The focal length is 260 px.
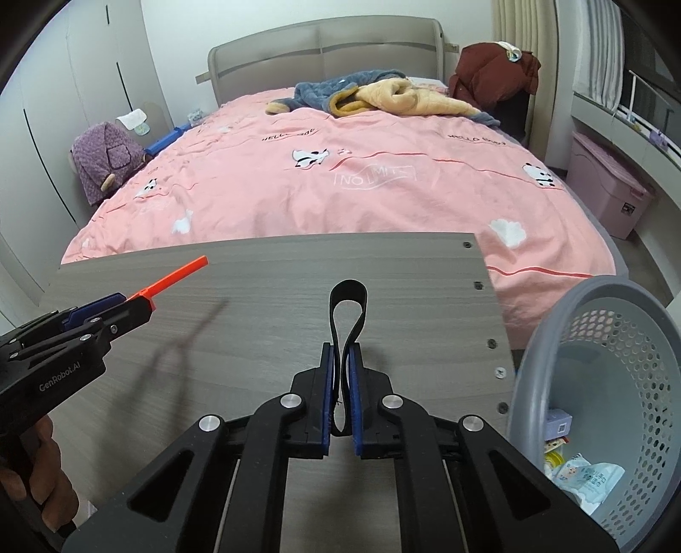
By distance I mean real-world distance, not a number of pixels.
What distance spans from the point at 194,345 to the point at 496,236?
389 mm

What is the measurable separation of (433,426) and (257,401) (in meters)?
0.123

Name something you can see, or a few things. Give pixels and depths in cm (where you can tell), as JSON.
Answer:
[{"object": "black loop strap", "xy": [348, 315], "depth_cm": 18.6}, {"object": "grey wooden tabletop", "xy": [264, 298], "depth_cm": 20.4}, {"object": "grey perforated basket", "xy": [605, 366]}]

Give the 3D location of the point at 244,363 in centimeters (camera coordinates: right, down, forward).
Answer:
(-6.8, 5.5, 17.0)

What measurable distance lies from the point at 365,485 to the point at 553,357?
134 mm

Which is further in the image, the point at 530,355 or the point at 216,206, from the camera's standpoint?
the point at 216,206

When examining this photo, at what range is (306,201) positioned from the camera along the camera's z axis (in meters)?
0.409

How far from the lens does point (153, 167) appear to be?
0.791m

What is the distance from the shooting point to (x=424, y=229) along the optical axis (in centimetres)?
34.6

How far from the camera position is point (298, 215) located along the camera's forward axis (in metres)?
0.393

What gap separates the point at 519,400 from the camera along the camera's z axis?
11.7 cm

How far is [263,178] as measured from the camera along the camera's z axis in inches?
18.53

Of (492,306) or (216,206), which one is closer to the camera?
(492,306)

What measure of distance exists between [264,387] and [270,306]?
0.215 ft

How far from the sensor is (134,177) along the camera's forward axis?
2.693 feet

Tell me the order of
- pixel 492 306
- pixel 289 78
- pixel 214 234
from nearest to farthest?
pixel 492 306 → pixel 214 234 → pixel 289 78

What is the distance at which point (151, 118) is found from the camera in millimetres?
1335

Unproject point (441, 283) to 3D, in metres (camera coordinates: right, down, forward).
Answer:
(0.078, -0.001, 0.193)
